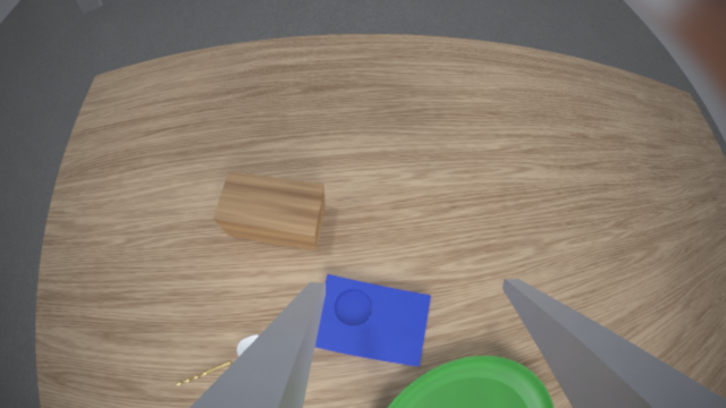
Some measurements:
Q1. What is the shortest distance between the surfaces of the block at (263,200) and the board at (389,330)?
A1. around 0.9 in

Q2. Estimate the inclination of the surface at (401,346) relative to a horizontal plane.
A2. around 0 degrees

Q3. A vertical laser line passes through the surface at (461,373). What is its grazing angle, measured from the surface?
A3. around 68 degrees

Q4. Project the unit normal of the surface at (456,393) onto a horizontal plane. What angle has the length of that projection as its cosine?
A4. around 90 degrees

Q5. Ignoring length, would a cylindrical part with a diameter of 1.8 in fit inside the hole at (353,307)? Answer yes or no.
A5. no

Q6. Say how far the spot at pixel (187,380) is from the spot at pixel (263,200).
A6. around 6.1 in

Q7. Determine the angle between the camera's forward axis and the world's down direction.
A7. around 25 degrees

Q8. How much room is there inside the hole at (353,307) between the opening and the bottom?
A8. around 0.2 in

